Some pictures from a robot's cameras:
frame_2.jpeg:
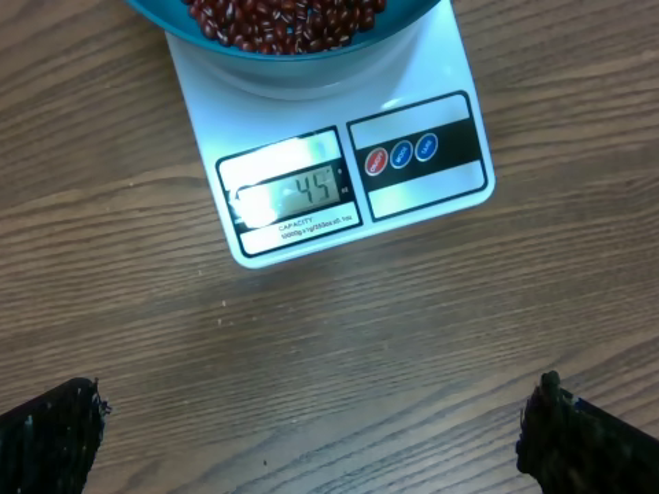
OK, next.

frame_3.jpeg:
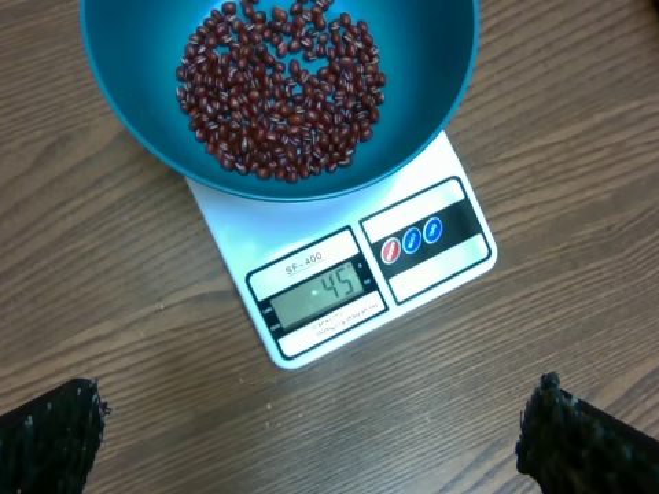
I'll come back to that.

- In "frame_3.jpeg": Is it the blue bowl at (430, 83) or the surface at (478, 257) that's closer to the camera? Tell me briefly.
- The blue bowl at (430, 83) is nearer the lens.
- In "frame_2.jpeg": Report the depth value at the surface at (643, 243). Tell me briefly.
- 10.6 inches, roughly.
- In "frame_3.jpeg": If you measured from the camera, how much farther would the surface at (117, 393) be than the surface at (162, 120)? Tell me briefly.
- About 1.5 inches further away.
